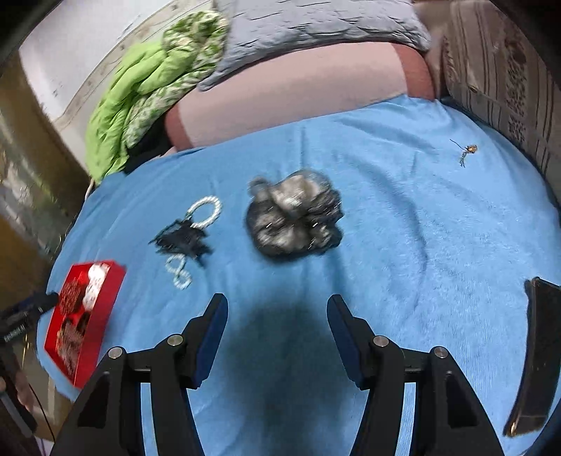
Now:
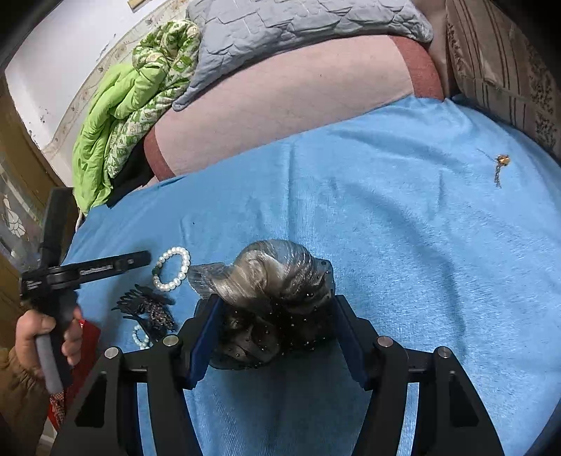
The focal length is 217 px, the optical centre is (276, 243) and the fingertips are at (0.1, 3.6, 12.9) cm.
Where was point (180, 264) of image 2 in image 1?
[211, 209]
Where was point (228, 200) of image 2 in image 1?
[251, 164]
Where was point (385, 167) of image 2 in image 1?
[375, 146]
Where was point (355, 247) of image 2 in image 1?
[349, 194]
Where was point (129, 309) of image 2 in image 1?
[162, 245]
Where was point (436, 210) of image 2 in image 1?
[408, 175]
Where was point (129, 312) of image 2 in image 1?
[163, 247]
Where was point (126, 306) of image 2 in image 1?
[159, 242]
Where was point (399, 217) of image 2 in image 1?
[381, 177]
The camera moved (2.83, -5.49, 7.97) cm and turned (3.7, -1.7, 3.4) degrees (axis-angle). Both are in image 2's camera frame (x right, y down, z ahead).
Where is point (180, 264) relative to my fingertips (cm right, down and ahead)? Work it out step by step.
Same point in image 1: (211, 209)
Lens distortion: too large to triangulate
Depth ≈ 26.2 cm
Right of the camera ≈ -12.6 cm
Down from the camera ≈ 2.7 cm
From the fingertips = (right, down, depth) - fingertips = (-12.6, 2.7, 26.2) - (0.1, 3.6, 12.9) = (-12.7, -0.9, 13.3) cm
Would closing now pinch that exact spot? no
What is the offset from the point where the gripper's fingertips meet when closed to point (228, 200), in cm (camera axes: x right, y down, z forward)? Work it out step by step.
Same point in image 1: (251, 164)
Lens distortion: small
With the camera's turn undone = (251, 164) rotated by (-3.7, 1.7, -3.4) degrees = (254, 181)
Parallax in x = 254 - 228 = 26 px
Pixels from centre = 254 - 276 = -22 px
Depth = (focal length * move right - pixels from centre * move ahead) / parallax = (217 * 2.83 - (-22) * 7.97) / 26 = (614.11 - (-175.34)) / 26 = 789.45 / 26 = 30.4 cm
Right of the camera ≈ -6.9 cm
Down from the camera ≈ -6.2 cm
From the fingertips = (right, down, depth) - fingertips = (-6.9, -6.2, 30.4) - (0.1, 3.6, 12.9) = (-7.0, -9.8, 17.5) cm
Would closing now pinch that exact spot? no
